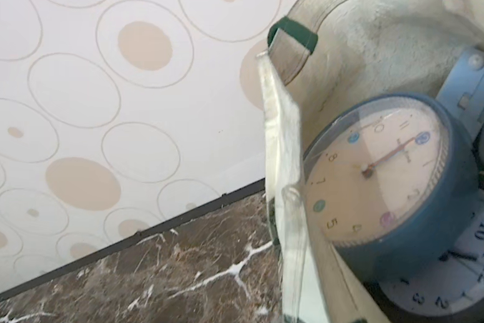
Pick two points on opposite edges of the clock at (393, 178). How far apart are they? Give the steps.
True size ≈ 12.1 cm
Edge pixels: (344, 112), (445, 249)
Apparent size = √((445 - 344)² + (249 - 112)²) = 170 px
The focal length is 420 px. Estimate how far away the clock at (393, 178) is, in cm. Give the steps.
Depth = focal length · true size / apparent size = 420 · 12.1 / 170 = 29.9 cm
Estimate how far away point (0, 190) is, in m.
0.61
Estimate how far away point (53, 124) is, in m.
0.53
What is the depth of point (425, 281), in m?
0.25
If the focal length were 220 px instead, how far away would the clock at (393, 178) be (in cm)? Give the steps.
Depth = focal length · true size / apparent size = 220 · 12.1 / 170 = 15.7 cm
